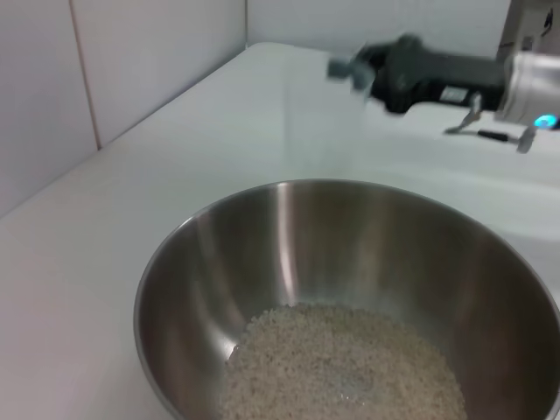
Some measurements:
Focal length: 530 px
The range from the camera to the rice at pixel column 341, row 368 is 35.1 centimeters.
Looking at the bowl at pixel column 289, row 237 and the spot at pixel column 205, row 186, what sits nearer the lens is the bowl at pixel column 289, row 237.
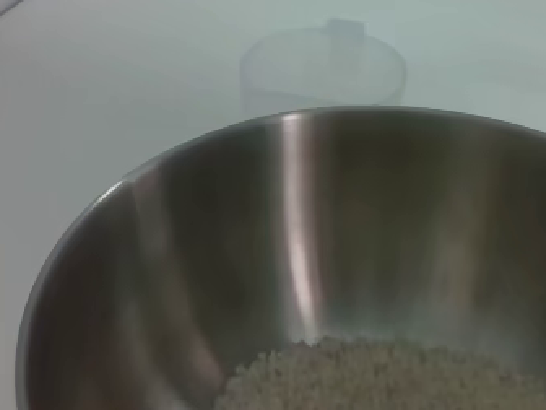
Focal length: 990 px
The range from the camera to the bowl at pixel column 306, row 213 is 38.6 centimeters.
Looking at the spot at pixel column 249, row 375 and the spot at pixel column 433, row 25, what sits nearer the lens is the spot at pixel column 249, row 375.
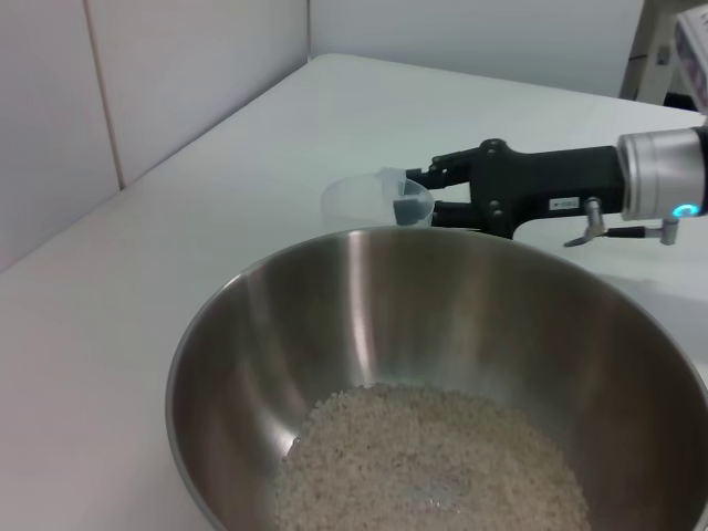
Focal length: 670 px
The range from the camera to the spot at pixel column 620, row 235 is 50.1 centimeters.
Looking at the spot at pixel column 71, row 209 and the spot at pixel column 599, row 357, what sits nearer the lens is the spot at pixel column 599, row 357.
